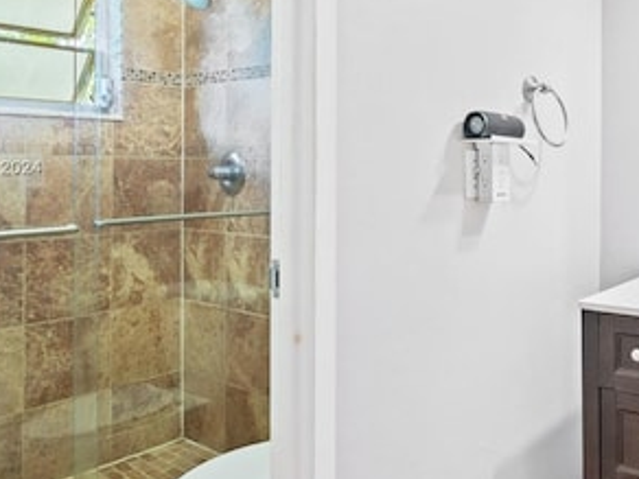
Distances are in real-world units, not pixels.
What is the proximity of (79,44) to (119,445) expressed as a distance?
1.45 m

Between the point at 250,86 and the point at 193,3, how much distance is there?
1.31 ft

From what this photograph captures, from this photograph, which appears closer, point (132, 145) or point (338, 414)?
point (338, 414)

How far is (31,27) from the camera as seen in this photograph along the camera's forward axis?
8.23ft

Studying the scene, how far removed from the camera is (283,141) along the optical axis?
1.28 meters

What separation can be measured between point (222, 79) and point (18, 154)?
724mm

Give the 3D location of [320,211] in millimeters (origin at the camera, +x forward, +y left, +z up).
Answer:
(1271, -9, 56)

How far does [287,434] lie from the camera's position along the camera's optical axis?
1317 mm

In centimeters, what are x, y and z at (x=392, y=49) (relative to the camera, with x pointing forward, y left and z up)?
(138, -16, 41)

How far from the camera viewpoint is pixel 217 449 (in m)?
2.79

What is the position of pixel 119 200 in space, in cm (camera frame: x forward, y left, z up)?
(270, 71, 16)

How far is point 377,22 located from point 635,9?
1.12 metres

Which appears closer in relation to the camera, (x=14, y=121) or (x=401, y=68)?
(x=401, y=68)

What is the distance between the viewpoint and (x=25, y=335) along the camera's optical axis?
264 cm

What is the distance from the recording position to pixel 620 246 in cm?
207

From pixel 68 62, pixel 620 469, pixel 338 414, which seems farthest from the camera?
pixel 68 62

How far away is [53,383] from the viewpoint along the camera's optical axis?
2.68m

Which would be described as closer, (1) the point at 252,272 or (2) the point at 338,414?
(2) the point at 338,414

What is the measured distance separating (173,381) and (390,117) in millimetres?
1821

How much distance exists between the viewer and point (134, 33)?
8.49 feet

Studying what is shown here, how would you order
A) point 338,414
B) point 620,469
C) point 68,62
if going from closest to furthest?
point 338,414 → point 620,469 → point 68,62

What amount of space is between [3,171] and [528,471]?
6.53 ft

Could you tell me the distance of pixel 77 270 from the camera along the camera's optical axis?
2.67m
